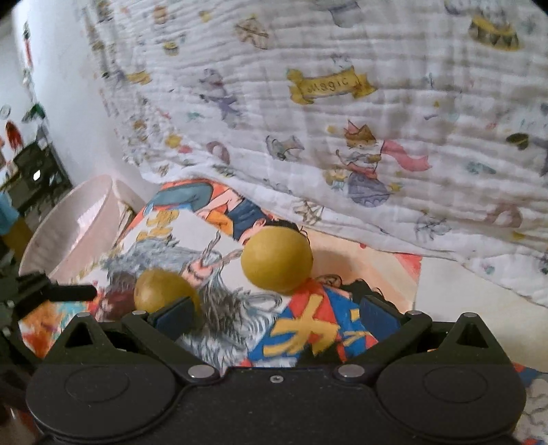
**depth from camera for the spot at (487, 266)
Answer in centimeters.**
around 18.0 cm

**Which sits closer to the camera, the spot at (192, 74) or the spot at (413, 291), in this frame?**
the spot at (413, 291)

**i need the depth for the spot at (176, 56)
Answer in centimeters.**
around 23.5 cm

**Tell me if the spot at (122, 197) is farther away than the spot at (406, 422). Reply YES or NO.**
YES

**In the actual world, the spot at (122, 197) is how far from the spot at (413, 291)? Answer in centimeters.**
around 90.5 cm

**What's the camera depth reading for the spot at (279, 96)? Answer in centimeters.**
around 20.3 cm

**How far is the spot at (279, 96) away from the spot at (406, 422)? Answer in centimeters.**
around 23.4 cm

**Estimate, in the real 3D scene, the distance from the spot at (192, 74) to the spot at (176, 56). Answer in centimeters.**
around 3.9 cm

